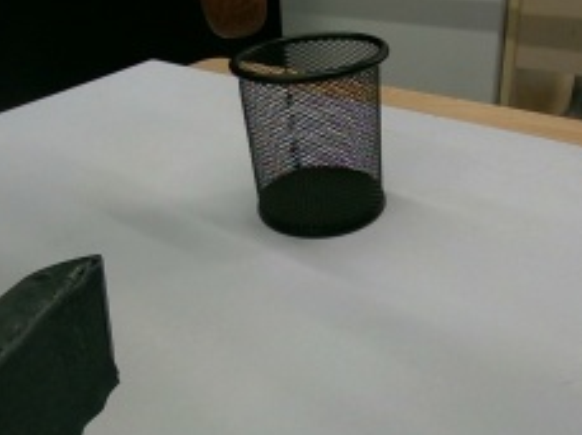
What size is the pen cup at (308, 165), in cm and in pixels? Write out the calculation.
Real size ≈ 12.4 cm
Opposite edges: (308, 36), (308, 235)
Size in the image = 235 - 36 = 199 px
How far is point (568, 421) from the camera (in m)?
0.209
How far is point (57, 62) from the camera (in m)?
1.116
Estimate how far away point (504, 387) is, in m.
0.226
